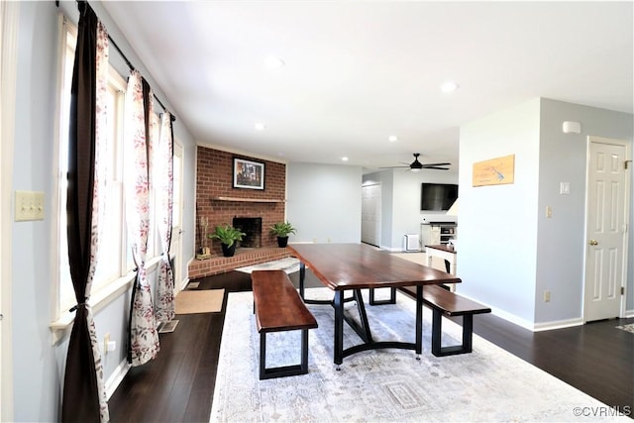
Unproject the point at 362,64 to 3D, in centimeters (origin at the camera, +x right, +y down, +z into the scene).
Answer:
(34, -111, 221)

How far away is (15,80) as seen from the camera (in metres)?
1.02

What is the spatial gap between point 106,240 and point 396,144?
4278 mm

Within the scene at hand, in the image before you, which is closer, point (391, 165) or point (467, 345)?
point (467, 345)

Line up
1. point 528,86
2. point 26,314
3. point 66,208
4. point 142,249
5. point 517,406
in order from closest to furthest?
point 26,314
point 66,208
point 517,406
point 142,249
point 528,86

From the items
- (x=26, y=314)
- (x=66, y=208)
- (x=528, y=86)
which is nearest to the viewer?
(x=26, y=314)

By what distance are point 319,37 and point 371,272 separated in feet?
5.50

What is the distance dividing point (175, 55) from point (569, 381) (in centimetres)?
358

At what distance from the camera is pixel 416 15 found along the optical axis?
1.62 meters

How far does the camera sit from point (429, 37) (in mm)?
1821

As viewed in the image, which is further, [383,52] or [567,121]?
[567,121]

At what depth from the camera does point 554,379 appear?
202 centimetres

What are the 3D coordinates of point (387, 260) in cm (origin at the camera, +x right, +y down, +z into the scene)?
(68, 47, 281)

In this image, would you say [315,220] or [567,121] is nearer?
[567,121]

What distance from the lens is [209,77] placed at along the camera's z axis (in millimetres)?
2490

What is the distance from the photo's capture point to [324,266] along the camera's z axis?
2.42m

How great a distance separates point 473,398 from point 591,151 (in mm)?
2908

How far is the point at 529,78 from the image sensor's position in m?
2.39

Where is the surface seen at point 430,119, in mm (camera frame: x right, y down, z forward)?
(1363, -1107, 3523)

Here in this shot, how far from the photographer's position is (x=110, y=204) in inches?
77.5

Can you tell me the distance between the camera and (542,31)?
174 centimetres

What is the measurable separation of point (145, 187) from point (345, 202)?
6097 millimetres

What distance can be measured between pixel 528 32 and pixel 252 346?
2.92m
